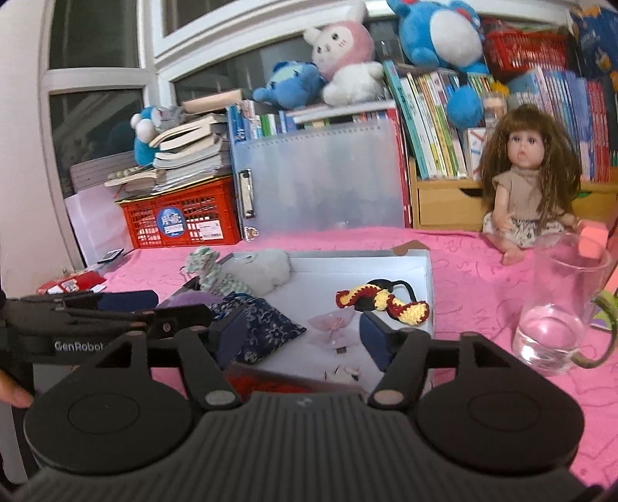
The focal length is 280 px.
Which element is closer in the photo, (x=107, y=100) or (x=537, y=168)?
(x=537, y=168)

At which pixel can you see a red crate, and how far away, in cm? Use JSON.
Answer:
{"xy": [181, 216], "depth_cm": 65.4}

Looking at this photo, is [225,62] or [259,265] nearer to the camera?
[259,265]

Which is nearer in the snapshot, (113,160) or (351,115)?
(351,115)

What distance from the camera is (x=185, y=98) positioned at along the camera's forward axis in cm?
84.2

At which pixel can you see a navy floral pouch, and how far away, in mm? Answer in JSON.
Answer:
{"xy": [262, 324], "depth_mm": 261}

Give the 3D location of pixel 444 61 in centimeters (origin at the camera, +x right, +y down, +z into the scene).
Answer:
(28.1, -37.0, 44.3)

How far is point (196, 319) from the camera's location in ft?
0.599

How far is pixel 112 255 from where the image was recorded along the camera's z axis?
0.611 metres

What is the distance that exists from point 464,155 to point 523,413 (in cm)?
56.8

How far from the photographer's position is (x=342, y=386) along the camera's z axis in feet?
0.569

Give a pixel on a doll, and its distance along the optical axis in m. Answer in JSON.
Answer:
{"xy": [529, 185], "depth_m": 0.345}

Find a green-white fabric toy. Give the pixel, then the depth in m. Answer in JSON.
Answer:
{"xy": [210, 270], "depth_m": 0.341}

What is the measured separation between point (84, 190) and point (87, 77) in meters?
0.348

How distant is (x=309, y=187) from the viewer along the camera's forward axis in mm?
552

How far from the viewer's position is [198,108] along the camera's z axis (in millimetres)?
585

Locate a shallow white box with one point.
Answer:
(425,270)

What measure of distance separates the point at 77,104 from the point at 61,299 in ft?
2.443

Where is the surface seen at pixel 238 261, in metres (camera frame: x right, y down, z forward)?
(-0.094, 0.022, 0.399)

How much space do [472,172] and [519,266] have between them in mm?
216

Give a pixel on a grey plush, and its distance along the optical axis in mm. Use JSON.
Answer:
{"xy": [262, 270], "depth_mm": 380}

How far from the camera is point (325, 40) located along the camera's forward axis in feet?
1.752

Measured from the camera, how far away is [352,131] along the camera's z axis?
0.498 metres
